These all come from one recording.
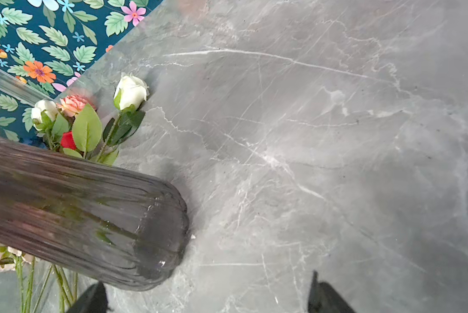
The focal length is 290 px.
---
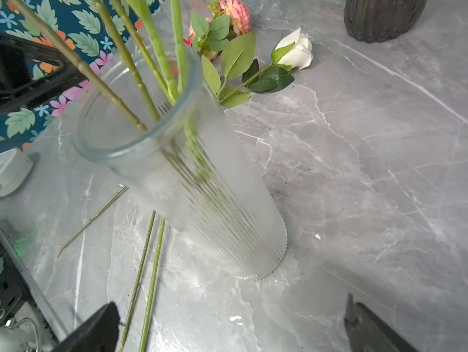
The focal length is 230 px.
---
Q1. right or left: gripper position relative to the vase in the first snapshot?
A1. right

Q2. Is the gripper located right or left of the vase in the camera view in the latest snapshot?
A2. left

